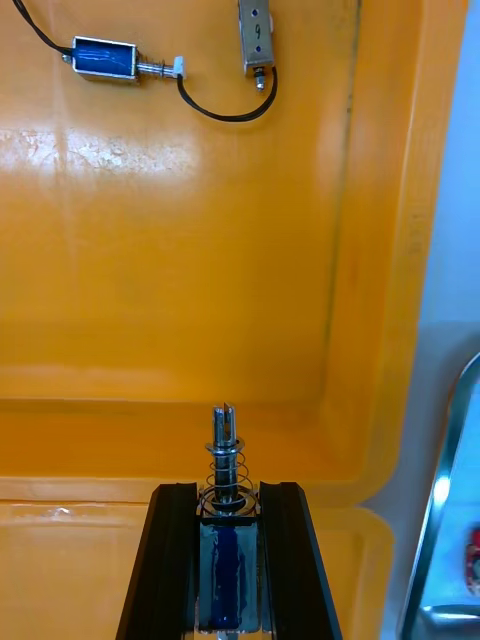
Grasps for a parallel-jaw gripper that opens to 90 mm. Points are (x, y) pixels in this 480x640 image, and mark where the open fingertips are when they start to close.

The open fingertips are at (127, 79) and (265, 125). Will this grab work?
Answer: No

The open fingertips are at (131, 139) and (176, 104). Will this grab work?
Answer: No

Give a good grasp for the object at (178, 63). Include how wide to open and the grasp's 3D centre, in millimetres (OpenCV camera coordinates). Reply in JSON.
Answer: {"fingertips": [[167, 117], [215, 85]], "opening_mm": 29, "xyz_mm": [-20, -106, 197]}

